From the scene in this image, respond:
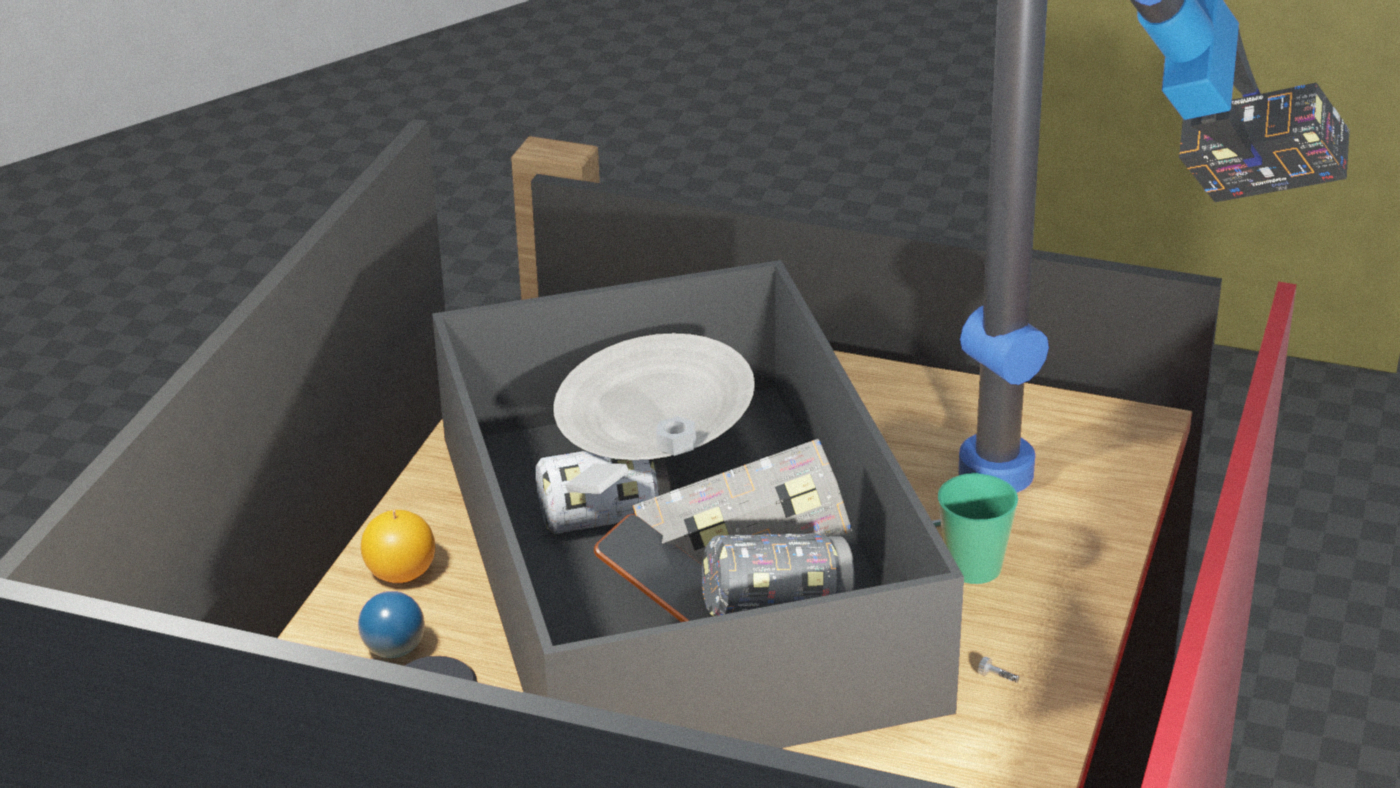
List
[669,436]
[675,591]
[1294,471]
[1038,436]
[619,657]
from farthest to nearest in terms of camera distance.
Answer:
[1294,471], [1038,436], [669,436], [675,591], [619,657]

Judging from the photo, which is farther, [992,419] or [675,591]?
[992,419]

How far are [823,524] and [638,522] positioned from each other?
0.187m

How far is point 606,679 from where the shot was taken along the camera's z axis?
2185 millimetres

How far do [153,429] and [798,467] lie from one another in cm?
64.4

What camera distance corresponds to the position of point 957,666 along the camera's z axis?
7.521ft

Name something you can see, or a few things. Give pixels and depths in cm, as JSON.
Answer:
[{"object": "tile", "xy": [596, 478], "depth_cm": 248.8}, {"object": "box", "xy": [753, 502], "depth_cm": 238.0}]

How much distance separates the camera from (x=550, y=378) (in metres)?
2.708

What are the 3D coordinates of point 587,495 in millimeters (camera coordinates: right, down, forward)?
(-119, 107, 2527)

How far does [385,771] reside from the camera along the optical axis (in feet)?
5.840

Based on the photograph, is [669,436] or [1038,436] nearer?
[669,436]

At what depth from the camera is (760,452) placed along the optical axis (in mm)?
2690

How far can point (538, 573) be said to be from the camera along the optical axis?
2.516 m

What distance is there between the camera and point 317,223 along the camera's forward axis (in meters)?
2.692

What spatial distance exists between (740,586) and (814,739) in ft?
0.547

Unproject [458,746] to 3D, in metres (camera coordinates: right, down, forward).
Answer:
(-0.176, 0.256, 1.739)

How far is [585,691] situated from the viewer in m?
2.187

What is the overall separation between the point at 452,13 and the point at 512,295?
1191 millimetres
